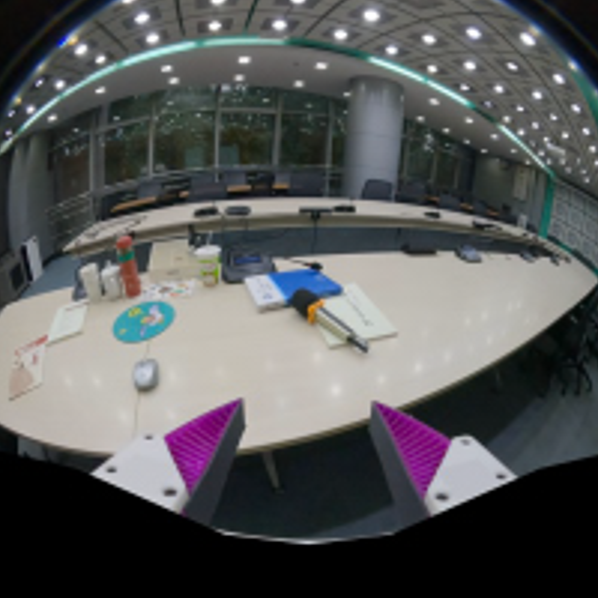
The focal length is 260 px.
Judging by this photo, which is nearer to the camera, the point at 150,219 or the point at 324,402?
the point at 324,402

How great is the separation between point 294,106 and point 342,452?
6.180 metres

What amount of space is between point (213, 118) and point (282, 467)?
19.015 feet

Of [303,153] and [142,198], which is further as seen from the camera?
[303,153]

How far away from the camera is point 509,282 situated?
1.148 m

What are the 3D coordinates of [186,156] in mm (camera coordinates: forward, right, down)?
(4445, -2328, -2936)

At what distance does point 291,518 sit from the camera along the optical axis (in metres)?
0.837

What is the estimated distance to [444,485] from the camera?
62 millimetres

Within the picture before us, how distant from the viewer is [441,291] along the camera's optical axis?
3.174 feet

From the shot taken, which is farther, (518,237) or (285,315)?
(518,237)

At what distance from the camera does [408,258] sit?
50.60 inches

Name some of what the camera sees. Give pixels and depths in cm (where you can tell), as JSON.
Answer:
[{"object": "round blue disc", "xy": [148, 321], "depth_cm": 70.2}, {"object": "blue book", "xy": [303, 285]}, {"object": "long curved table", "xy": [423, 327], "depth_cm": 74.0}]

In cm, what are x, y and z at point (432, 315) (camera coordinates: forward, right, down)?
(80.0, 44.7, 5.3)

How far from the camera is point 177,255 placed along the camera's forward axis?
0.969 meters

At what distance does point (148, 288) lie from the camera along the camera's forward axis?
88.4 centimetres

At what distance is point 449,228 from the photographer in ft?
8.380

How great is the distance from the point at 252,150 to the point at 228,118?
966 millimetres

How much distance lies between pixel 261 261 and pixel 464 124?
7233 mm
